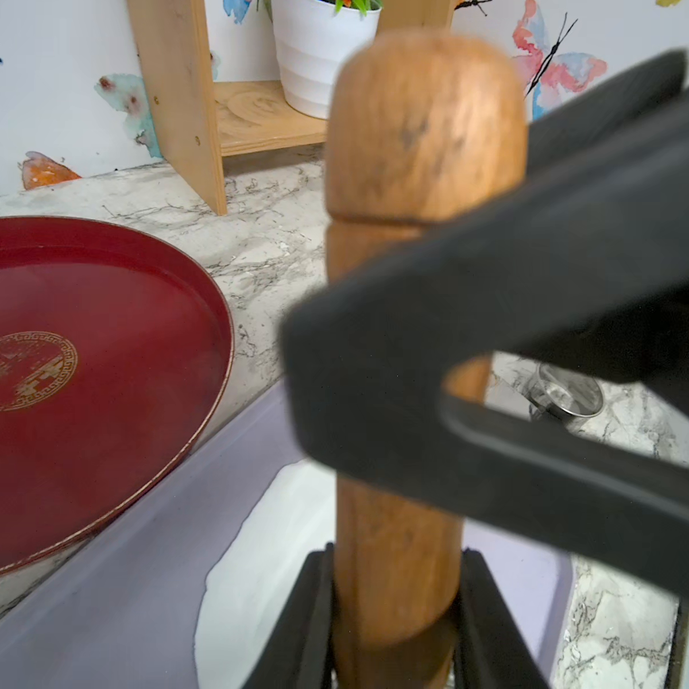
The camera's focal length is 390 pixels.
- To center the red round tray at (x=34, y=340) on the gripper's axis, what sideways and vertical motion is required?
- left by 28.0 cm, down by 4.2 cm
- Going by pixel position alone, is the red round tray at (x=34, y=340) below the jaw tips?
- no
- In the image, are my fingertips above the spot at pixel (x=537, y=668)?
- yes
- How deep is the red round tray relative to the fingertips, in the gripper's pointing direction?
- 21.3 cm
